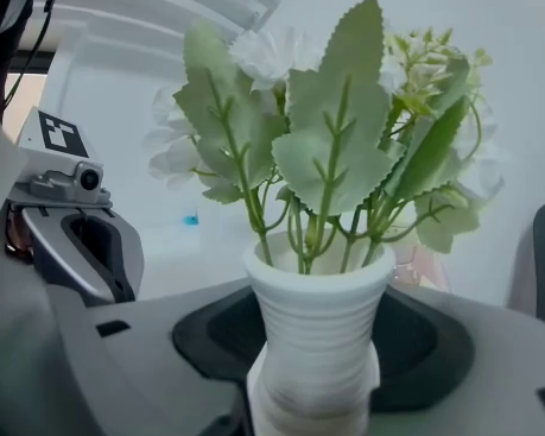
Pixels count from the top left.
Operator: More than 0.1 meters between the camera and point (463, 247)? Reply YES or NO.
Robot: YES
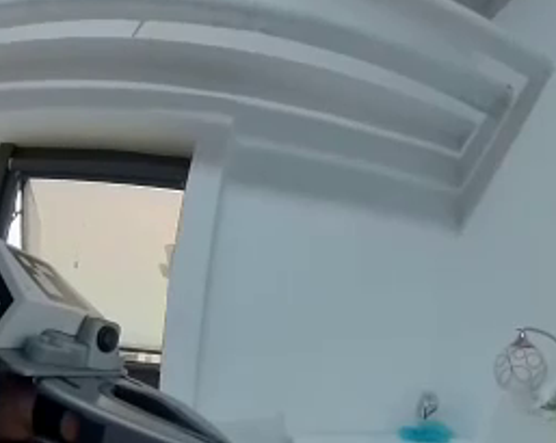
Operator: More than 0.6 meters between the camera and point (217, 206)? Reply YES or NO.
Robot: YES
